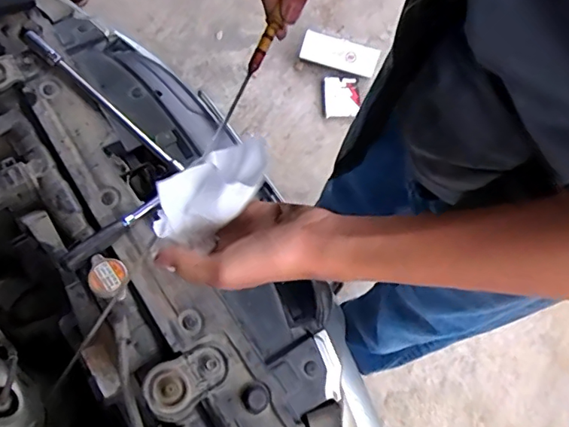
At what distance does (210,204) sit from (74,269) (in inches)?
10.56

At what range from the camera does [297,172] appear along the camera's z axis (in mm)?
1468

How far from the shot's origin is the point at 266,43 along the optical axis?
418mm

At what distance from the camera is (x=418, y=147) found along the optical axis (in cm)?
45.6

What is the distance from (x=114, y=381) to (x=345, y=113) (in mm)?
1095

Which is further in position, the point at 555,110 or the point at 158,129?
the point at 158,129

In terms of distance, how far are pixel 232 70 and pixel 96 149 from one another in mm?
963

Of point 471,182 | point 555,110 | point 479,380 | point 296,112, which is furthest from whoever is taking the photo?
point 296,112

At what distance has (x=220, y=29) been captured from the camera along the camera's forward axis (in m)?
1.613

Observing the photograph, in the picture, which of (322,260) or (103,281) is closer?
(322,260)

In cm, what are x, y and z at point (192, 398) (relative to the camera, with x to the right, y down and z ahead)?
(-10.0, 19.9, 56.0)

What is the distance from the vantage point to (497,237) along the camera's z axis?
1.068ft

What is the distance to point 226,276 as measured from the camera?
1.179 feet

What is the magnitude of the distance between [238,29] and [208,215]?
1.357 meters

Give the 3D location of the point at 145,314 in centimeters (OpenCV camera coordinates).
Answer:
(-16.4, 11.9, 60.7)

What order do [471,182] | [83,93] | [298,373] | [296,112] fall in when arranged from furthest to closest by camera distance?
[296,112] > [83,93] > [298,373] > [471,182]

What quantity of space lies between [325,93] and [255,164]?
3.867 feet

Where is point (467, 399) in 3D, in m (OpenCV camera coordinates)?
(0.421, 0.429, 1.245)

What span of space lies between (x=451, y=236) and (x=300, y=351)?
0.345 metres

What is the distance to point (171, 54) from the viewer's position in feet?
5.120

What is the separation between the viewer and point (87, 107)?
685 mm

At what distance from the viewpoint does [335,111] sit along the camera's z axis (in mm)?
1534
